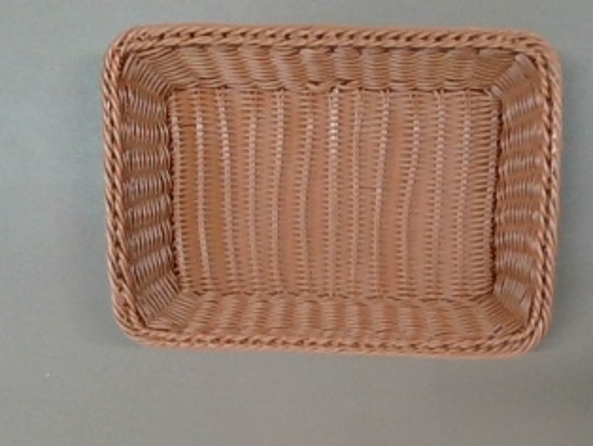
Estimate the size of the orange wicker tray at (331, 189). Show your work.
True size ≈ 34.4 cm
Edge pixels: (106, 187), (558, 193)
Apparent size = √((558 − 106)² + (193 − 187)²) = 452 px
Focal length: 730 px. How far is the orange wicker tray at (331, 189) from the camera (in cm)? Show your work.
Distance from the camera = focal length × true size ÷ apparent size = 730 × 34.4 ÷ 452 = 55.6 cm
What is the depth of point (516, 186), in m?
0.583
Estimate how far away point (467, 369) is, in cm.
63.7
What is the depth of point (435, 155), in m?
0.604
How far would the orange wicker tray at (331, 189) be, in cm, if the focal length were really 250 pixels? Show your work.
Distance from the camera = focal length × true size ÷ apparent size = 250 × 34.4 ÷ 452 = 19.0 cm
